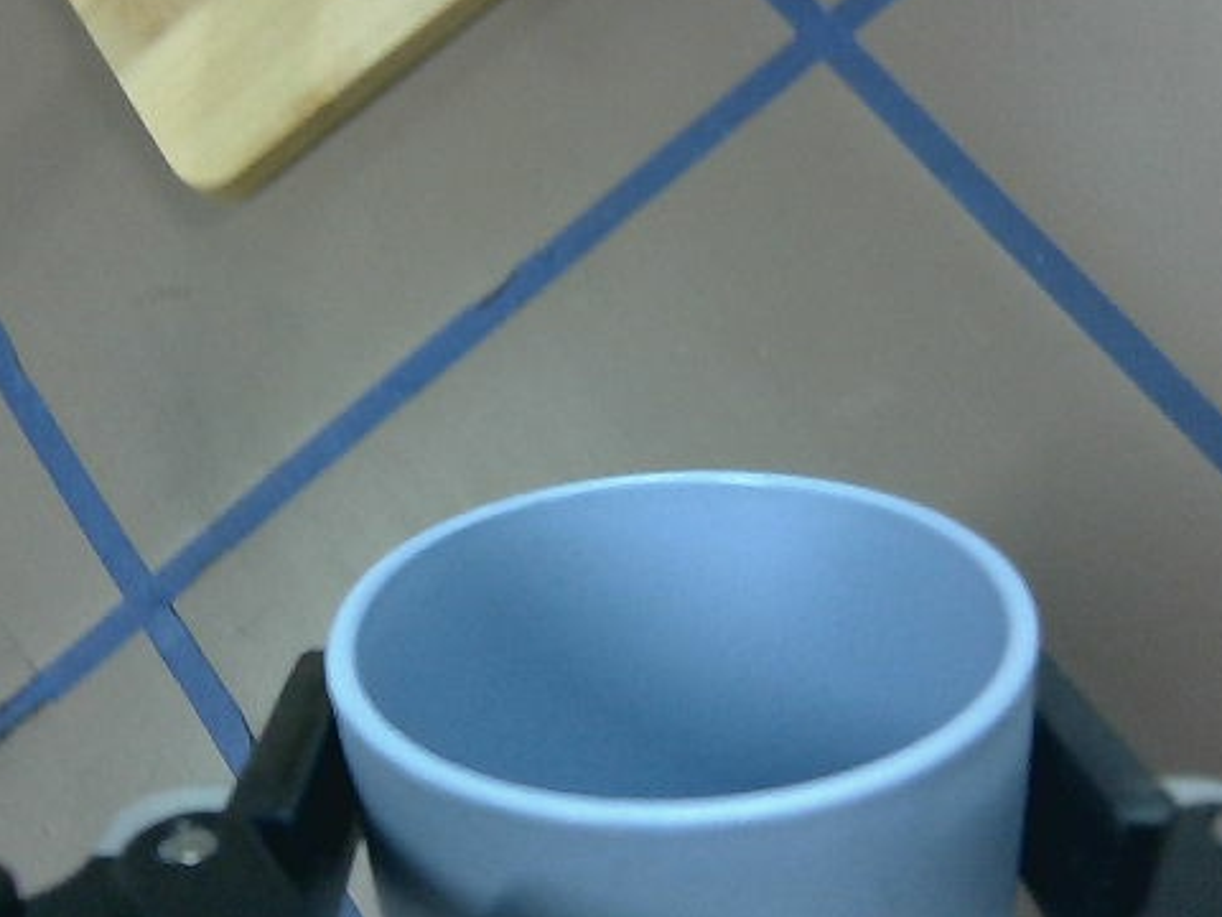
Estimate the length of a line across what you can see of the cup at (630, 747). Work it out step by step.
Physical size ≈ 6.8 cm
Edges: (344, 747), (1027, 747)
Apparent size = 1027 - 344 = 683 px
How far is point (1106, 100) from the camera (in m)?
0.297
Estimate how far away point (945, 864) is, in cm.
11.3
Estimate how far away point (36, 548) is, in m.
0.338
